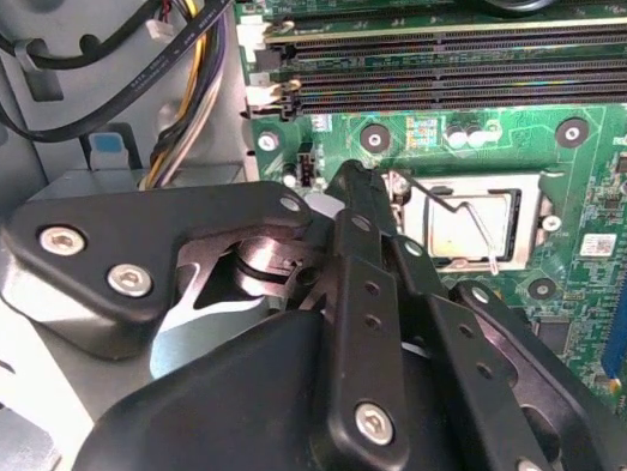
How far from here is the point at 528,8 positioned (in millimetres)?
128

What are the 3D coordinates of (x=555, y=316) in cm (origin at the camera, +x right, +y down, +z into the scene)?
(11.7, 3.9, 22.7)

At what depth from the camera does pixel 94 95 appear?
0.684 feet

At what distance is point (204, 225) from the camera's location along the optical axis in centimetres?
9.2

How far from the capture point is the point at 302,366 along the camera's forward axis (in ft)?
0.25

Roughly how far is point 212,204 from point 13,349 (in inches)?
1.72

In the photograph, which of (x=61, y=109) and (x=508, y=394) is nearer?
(x=508, y=394)

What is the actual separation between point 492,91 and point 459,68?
0.01m

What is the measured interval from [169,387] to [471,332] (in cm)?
6.0

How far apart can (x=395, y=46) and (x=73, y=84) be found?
14.0 centimetres

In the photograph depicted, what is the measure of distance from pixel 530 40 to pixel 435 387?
0.13m

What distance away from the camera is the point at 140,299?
70 millimetres

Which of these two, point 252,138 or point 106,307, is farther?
point 252,138

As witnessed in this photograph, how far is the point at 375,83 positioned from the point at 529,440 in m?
0.14

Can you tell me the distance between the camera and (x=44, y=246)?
70 millimetres

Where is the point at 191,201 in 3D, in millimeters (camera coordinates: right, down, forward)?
(-25, -7, 97)

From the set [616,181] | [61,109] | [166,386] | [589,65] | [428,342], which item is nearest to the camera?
[166,386]

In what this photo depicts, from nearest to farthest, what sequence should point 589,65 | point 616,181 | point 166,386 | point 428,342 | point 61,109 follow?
point 166,386 → point 428,342 → point 589,65 → point 616,181 → point 61,109

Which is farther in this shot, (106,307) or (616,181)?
(616,181)

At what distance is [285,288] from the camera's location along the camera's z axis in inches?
4.55

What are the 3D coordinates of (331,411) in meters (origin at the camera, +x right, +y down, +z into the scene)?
(0.002, 0.023, 0.063)

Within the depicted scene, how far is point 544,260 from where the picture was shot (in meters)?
0.21

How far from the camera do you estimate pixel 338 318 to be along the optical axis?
0.08 metres
